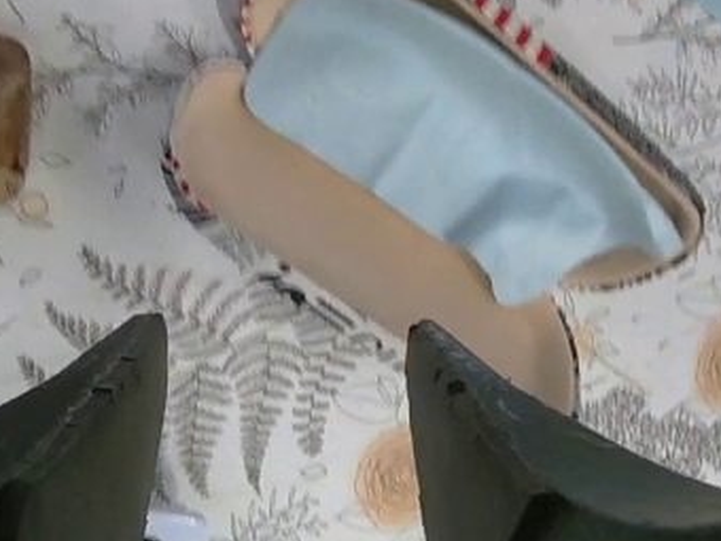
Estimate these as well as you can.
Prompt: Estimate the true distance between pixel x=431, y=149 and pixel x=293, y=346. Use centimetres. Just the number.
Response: 7.8

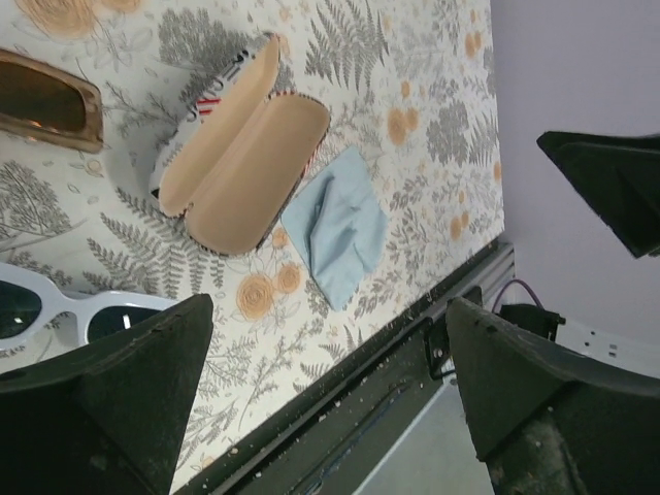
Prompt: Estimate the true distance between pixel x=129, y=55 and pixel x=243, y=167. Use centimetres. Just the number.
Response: 10.6

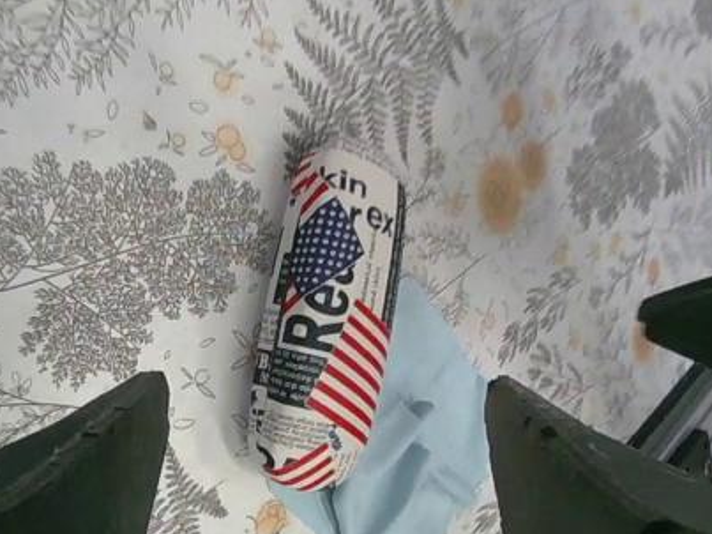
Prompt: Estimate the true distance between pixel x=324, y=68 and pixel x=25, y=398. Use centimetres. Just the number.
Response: 20.2

